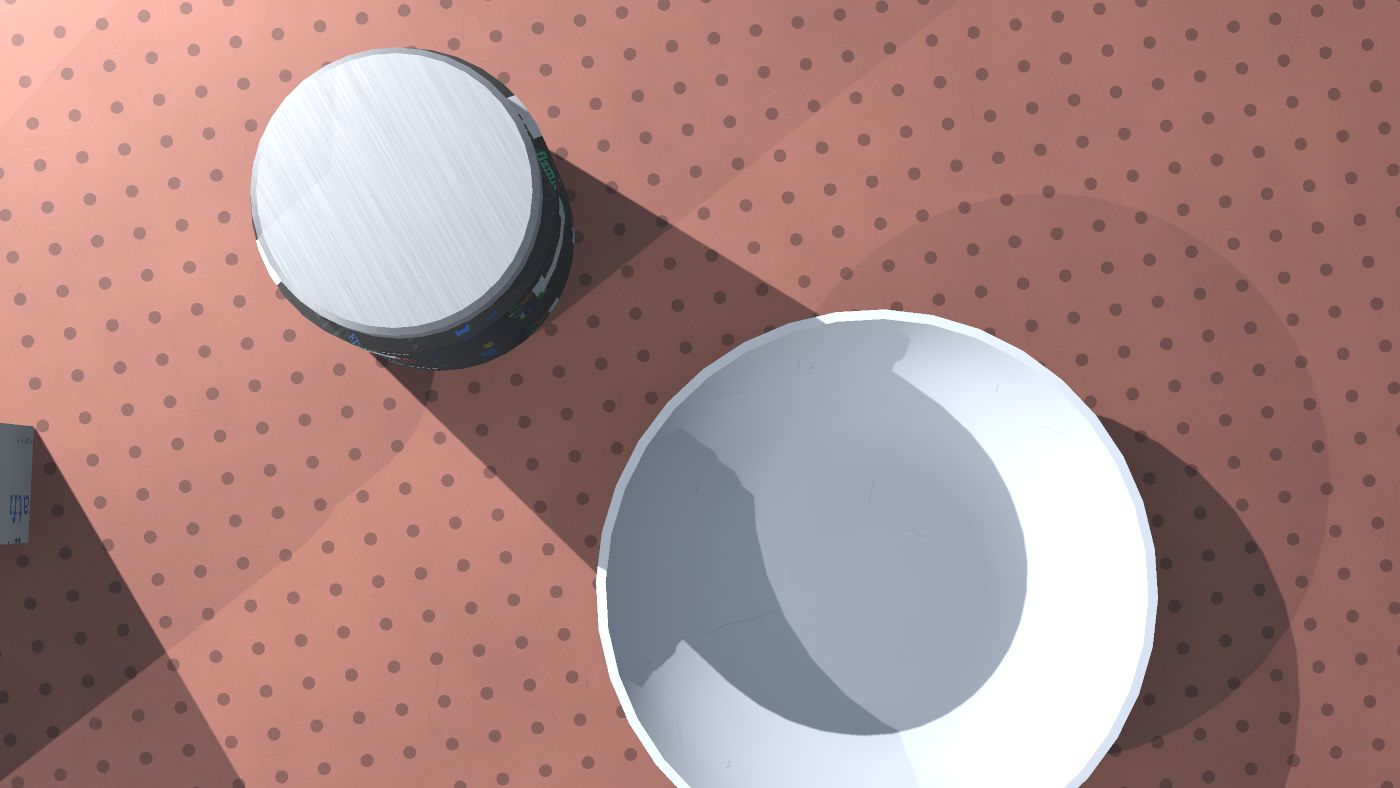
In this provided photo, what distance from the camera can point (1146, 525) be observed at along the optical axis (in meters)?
0.711

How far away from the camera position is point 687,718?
0.723m

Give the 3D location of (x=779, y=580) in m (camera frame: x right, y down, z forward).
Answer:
(0.026, 0.060, 0.740)

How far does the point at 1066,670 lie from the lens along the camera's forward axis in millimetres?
728

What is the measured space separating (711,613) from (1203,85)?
0.773 feet

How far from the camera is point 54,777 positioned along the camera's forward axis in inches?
29.17

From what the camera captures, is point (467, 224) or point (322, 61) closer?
point (467, 224)

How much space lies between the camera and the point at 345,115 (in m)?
0.629

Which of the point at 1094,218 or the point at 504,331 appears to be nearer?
the point at 504,331

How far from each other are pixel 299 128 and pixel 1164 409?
29.7cm

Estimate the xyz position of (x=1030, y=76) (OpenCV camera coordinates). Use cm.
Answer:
(10.8, -10.4, 75.1)

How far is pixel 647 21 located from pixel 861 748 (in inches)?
9.69

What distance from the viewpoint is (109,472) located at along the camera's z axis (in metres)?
0.745

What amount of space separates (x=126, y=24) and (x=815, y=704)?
316 mm

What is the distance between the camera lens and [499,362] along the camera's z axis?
74.7 centimetres

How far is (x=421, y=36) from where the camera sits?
752 millimetres

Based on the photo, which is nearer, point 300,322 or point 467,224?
point 467,224
